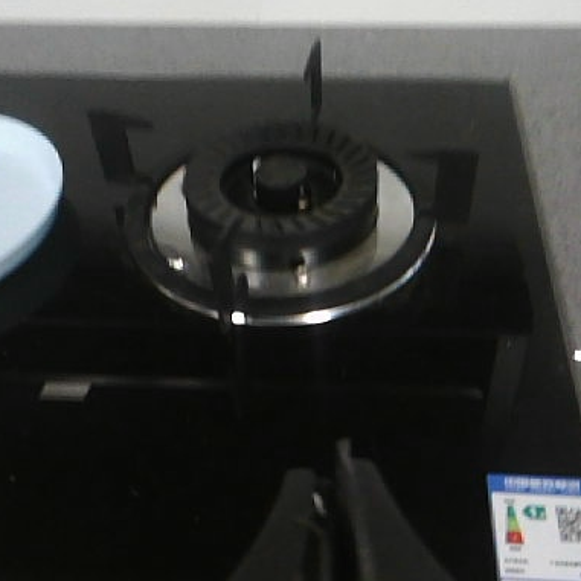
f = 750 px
> Does the blue-bordered energy label located at [555, 577] lie left or right of the jaws?
right
> camera view, up or down, to get the fingers pointed at the blue-bordered energy label located at [555, 577]
down
> Along the approach vector, what's the offset from the TCP to the blue-bordered energy label located at [555, 577]?
roughly 13.8 cm
